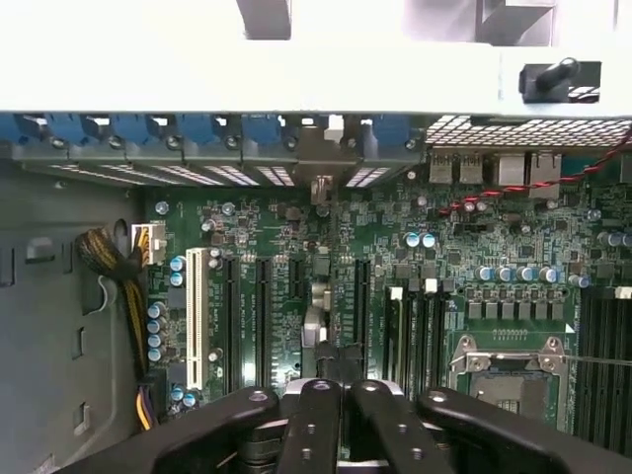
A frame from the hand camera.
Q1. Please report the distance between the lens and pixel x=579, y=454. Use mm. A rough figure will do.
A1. approximately 76 millimetres

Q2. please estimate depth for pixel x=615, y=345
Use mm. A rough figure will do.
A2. approximately 244 millimetres

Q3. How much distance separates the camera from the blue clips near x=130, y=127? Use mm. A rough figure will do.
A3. approximately 122 millimetres

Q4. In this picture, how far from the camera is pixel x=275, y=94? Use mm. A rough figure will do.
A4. approximately 91 millimetres

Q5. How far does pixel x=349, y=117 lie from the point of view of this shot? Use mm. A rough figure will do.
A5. approximately 130 millimetres

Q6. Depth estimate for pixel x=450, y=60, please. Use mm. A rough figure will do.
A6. approximately 91 millimetres

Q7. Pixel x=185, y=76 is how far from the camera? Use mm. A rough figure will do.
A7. approximately 91 millimetres

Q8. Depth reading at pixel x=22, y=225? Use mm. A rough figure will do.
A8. approximately 150 millimetres

